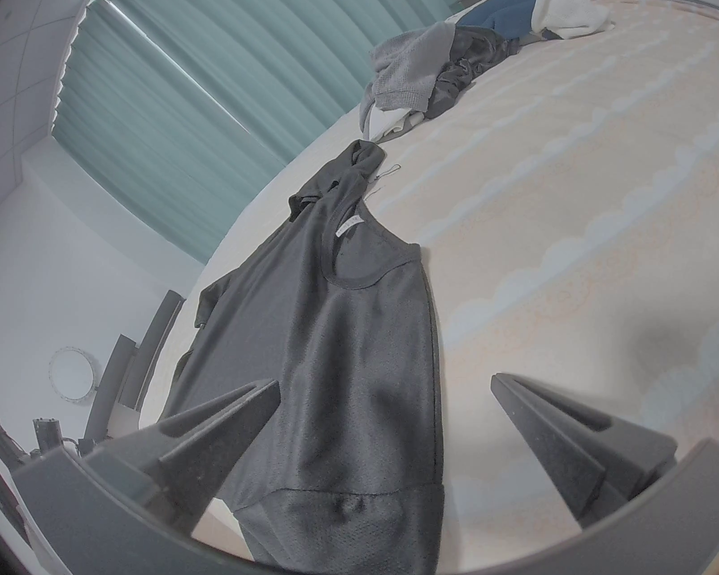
I'm checking: the spot at pixel (x=425, y=330) further than 30 centimeters from the camera? (Y/N)
Answer: N
Which one's nearer, the spot at pixel (x=529, y=255) or the spot at pixel (x=340, y=303)?
Answer: the spot at pixel (x=529, y=255)
Find the depth of the spot at pixel (x=198, y=95). (Unit: cm)
Answer: around 109.7 centimeters
